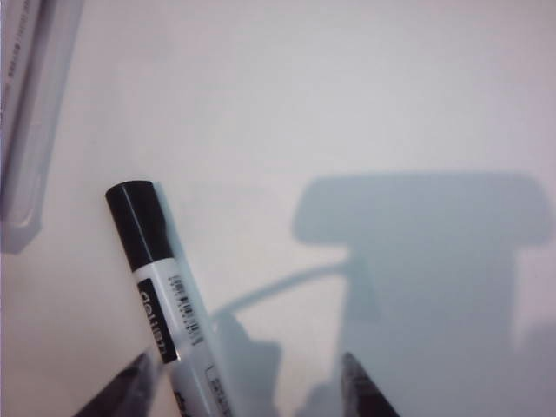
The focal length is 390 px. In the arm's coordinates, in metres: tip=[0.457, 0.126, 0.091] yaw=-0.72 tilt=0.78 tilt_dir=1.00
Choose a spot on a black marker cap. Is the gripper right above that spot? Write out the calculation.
Black marker cap: pixel (132, 200)
Going straight down, the gripper lands at: (275, 341)
Error right in the image ~ -0.049 m
Error up in the image ~ 0.046 m
Image right, in the arm's axes = (cos(yaw), sin(yaw)) = (cos(-0.72), sin(-0.72)) = (0.752, -0.659)
Image up, in the arm's axes = (-sin(yaw), cos(yaw)) = (0.659, 0.752)
Move = error right * image right + error up * image up = -0.049 * (0.752, -0.659) + 0.046 * (0.659, 0.752) = (-0.007, 0.067) m
Goal = tip + move = (0.457, 0.126) + (-0.007, 0.067) = (0.450, 0.193) m
Distance to move = sqrt((-0.007)**2 + 0.067**2) = 0.067 m
Lined up (within 0.02 m)? 0.067 >= 0.02, so no
